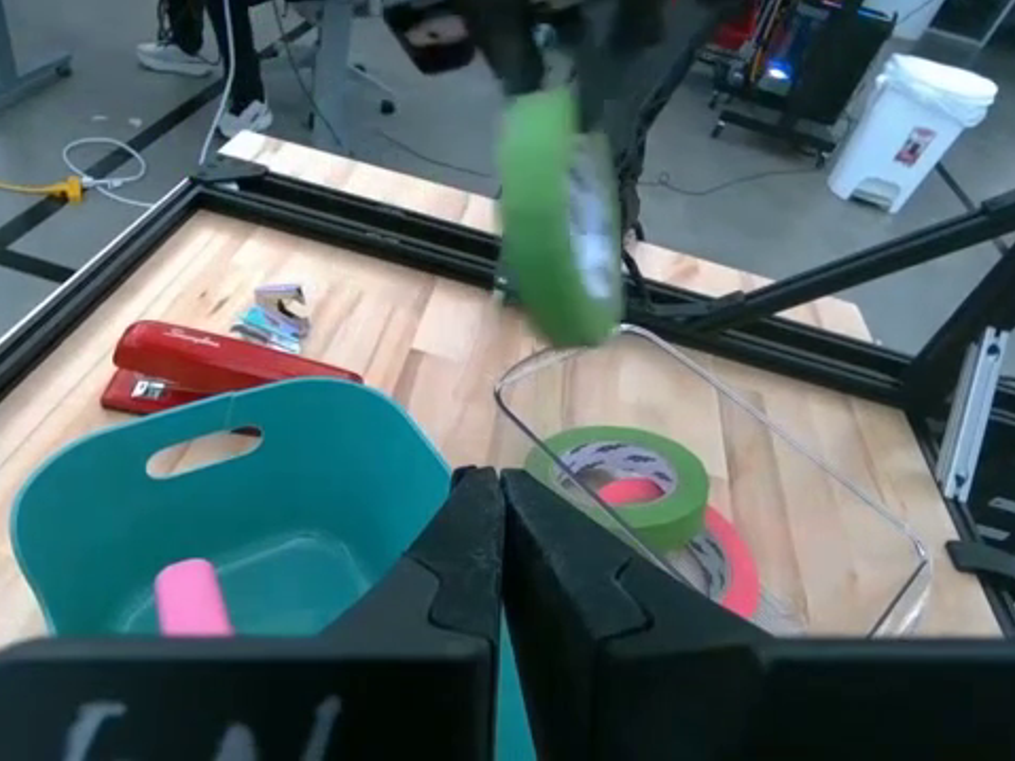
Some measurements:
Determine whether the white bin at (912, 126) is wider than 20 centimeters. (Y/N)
Y
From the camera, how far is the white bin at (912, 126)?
approx. 3.105 meters
